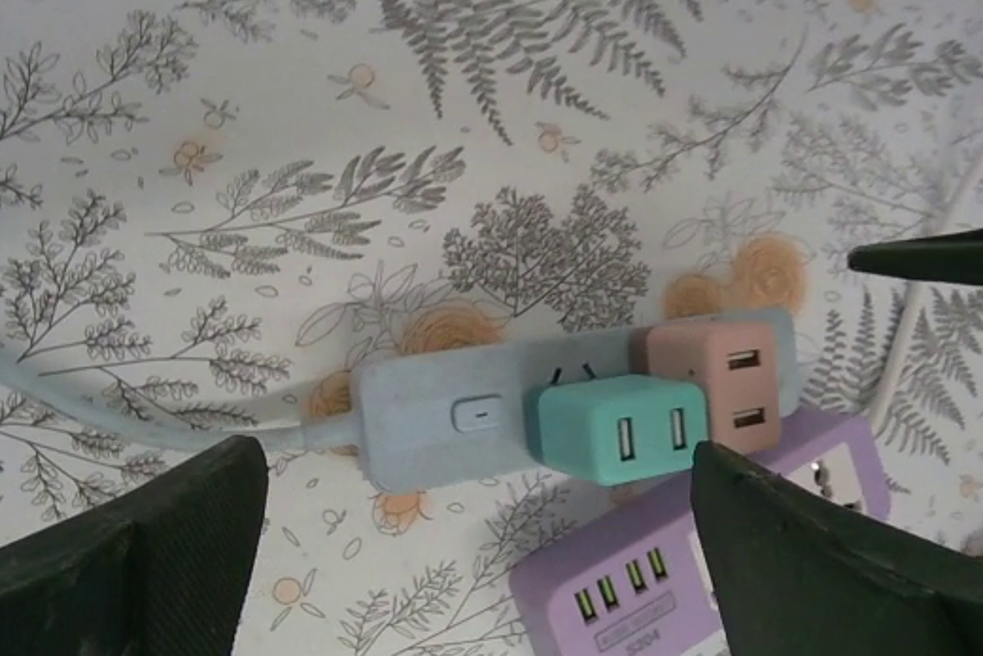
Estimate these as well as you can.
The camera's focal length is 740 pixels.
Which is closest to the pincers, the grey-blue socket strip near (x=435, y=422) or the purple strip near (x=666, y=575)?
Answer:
The grey-blue socket strip.
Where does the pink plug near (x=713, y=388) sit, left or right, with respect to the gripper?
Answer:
Right.
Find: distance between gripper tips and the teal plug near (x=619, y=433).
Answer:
7.5 centimetres.
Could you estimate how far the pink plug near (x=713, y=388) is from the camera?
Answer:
22.2 centimetres.
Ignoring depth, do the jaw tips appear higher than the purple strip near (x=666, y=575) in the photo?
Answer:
Yes.
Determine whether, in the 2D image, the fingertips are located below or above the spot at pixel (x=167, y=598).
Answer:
Above.
